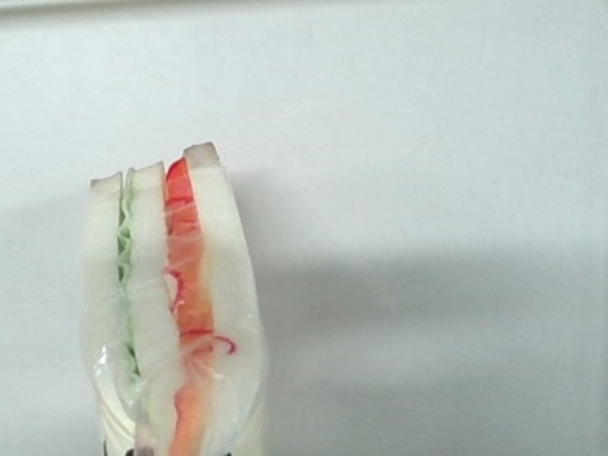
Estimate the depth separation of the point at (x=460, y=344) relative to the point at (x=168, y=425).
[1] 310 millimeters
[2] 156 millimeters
[2]
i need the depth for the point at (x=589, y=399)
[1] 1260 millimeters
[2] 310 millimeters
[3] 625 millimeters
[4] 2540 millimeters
[2]
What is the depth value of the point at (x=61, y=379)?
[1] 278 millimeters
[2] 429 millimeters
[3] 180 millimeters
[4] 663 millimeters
[1]
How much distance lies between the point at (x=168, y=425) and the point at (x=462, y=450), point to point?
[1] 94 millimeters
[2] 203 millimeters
[2]
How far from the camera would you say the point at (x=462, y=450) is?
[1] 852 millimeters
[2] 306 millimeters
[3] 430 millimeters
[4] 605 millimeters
[2]
